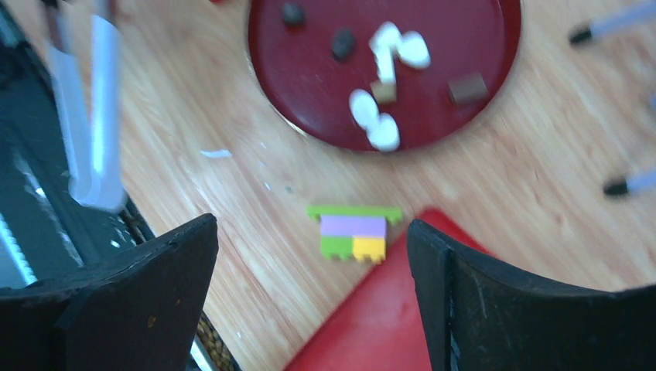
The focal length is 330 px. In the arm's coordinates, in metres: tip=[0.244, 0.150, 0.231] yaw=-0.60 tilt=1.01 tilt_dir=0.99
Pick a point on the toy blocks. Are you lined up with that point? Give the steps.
Toy blocks: at (353, 232)
Going straight down, the gripper lands at: (325, 226)
Offset right in the picture ~ 0.028 m
Offset up in the picture ~ -0.005 m
Picture right, in the arm's axes = (cos(yaw), sin(yaw)) = (cos(-0.60), sin(-0.60)) = (0.825, -0.565)
Picture up, in the arm's axes = (-sin(yaw), cos(yaw)) = (0.565, 0.825)
Move = offset right * picture right + offset up * picture up = 0.028 * (0.825, -0.565) + (-0.005) * (0.565, 0.825) = (0.020, -0.020) m
Goal = tip + move = (0.244, 0.150) + (0.020, -0.020) = (0.264, 0.130) m
Length of the move = sqrt(0.020**2 + (-0.020)**2) = 0.028 m
Lined up (within 0.02 m)? 0.028 >= 0.02, so no
